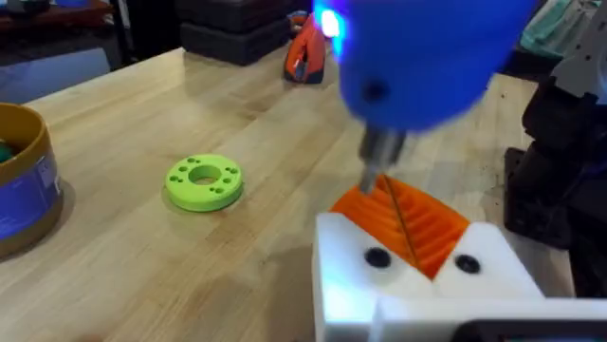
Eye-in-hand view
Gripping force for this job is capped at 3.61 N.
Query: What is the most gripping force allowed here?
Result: 3.61 N
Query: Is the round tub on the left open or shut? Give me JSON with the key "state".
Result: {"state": "open"}
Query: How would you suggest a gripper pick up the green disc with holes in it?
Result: Grip it gently by its outer rim
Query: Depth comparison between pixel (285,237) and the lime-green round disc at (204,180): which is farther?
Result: The lime-green round disc at (204,180)
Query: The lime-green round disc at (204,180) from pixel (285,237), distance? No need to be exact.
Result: 13 cm
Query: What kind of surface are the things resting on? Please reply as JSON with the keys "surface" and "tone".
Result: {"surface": "wooden tabletop", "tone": "light"}
